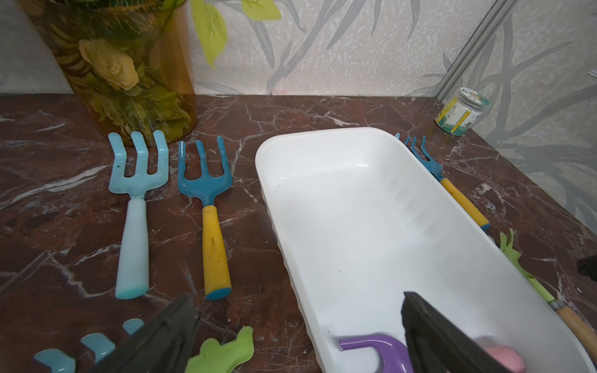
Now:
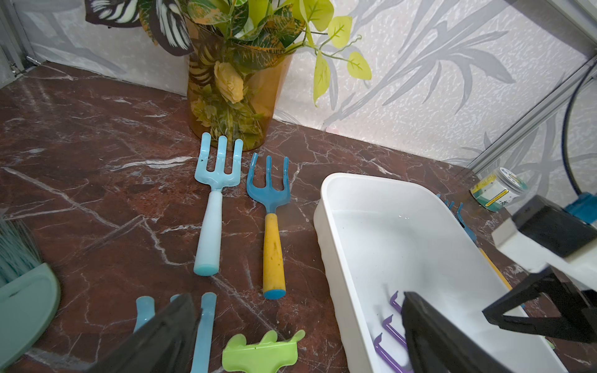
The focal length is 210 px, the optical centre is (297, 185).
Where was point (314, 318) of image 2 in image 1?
[271, 303]
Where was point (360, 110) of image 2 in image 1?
[304, 61]
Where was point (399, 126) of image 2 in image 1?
[351, 69]
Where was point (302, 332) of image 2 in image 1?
[248, 328]
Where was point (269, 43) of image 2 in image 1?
[135, 0]
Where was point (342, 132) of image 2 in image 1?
[290, 91]
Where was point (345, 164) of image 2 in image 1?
[296, 126]
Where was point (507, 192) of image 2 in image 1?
[470, 112]
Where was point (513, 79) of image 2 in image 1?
out of view
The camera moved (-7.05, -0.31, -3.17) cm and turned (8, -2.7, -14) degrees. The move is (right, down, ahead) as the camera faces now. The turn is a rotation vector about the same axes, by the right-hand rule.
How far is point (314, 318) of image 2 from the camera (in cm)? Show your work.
Same point in image 1: (271, 303)
Lens distortion: small, but non-square pixels can throw off triangulation
Estimated depth ≈ 24.5 cm
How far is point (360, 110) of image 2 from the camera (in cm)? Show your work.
Same point in image 1: (304, 61)
Lens distortion: small, but non-square pixels can throw off triangulation
Estimated depth ≈ 55.3 cm
